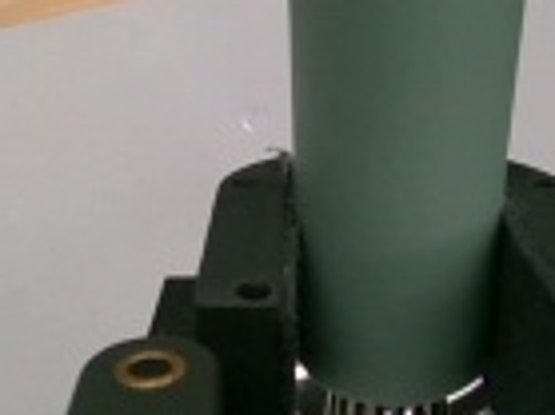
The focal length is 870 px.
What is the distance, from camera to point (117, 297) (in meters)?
0.352

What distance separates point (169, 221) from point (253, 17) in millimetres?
179

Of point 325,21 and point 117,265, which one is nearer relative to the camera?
point 325,21

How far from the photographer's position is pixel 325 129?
0.086 metres

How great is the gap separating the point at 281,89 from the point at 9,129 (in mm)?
144

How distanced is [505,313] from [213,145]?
34.3 centimetres

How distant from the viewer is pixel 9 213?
37.6cm

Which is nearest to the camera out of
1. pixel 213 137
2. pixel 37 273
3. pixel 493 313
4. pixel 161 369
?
pixel 161 369

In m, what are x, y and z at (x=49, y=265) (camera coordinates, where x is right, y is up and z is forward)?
(-0.093, -0.023, 0.359)

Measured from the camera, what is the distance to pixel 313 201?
91 millimetres

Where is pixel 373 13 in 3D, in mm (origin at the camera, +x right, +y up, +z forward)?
(9, 18, 78)

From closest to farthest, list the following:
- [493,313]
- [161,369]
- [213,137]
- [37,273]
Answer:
[161,369], [493,313], [37,273], [213,137]

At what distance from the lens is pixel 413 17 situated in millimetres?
77

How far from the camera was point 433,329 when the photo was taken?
0.298 feet

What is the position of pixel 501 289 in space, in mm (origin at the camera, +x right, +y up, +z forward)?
(24, -9, 93)

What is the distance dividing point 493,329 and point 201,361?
0.039m

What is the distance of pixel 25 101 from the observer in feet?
1.415

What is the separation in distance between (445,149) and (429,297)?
0.016m

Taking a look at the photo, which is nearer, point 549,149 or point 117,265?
point 117,265

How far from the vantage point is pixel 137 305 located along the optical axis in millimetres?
351

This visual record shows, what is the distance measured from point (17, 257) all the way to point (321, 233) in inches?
11.44

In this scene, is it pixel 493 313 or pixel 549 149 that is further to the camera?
pixel 549 149

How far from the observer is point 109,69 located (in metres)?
0.459
